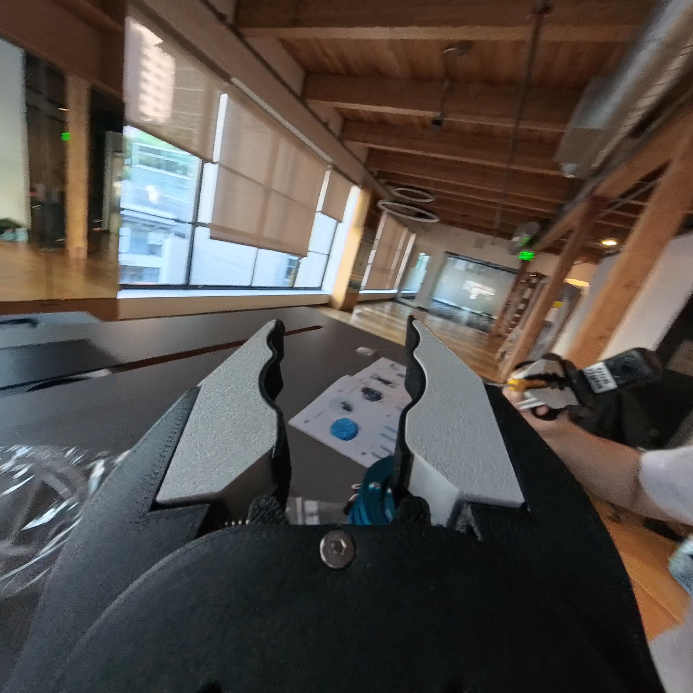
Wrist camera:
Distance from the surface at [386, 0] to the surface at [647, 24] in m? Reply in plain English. Measured point to point, the surface at [647, 24] and the surface at [386, 0] are 1.89 metres apart.
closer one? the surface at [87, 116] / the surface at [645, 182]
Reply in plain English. In this photo, of the surface at [87, 116] and the surface at [645, 182], the one closer to the camera is the surface at [87, 116].
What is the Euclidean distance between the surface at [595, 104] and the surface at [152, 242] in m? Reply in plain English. The distance separating the surface at [595, 104] and the surface at [152, 242] is roughly 4.38 metres.
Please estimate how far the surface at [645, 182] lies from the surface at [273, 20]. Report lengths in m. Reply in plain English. The 3D distance between the surface at [645, 182] and the surface at [273, 20] comes to 4.59 metres.
